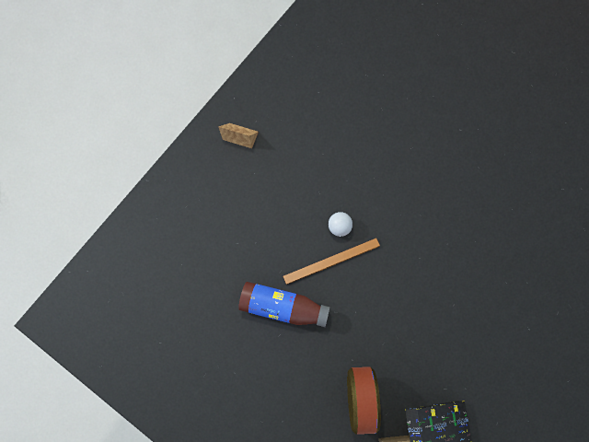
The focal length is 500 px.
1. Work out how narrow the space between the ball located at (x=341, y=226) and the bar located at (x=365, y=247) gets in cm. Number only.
2.2
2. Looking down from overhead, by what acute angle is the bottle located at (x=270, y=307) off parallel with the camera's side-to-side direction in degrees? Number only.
14
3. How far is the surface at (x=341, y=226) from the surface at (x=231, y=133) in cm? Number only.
23.8
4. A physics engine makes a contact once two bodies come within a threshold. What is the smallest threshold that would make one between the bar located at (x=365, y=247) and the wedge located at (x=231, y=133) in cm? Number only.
22.5
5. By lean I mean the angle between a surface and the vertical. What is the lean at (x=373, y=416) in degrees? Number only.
62
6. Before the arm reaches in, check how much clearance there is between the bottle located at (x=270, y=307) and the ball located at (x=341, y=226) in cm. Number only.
10.7
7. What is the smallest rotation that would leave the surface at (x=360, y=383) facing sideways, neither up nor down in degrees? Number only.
60
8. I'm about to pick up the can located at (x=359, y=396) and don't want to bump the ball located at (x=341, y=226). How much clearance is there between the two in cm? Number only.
19.8
